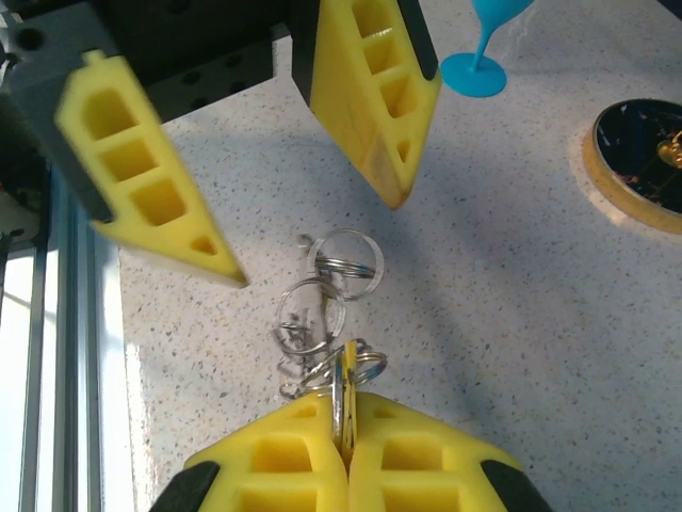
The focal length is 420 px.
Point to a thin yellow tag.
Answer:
(347, 368)

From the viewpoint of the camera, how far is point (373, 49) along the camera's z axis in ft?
0.386

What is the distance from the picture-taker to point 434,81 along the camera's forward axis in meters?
0.122

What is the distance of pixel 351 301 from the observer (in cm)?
32.2

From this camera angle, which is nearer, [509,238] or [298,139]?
[509,238]

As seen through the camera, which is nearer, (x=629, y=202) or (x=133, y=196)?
(x=133, y=196)

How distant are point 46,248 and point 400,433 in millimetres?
369

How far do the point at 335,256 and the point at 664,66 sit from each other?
46.7cm

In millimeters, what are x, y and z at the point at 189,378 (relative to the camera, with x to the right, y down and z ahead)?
(-107, 82, 289)

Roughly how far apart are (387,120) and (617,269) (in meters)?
0.317

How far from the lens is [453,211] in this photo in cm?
36.9

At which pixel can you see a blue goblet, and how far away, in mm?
(478, 56), 442 mm

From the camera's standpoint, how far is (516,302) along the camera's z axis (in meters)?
0.327

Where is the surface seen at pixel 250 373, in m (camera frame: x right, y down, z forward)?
(-0.064, 0.080, 0.292)

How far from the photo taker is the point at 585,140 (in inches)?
16.09

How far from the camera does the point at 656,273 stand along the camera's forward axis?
345mm

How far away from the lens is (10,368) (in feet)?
0.947

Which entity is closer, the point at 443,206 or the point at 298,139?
the point at 443,206

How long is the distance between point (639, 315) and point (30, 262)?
0.486 meters
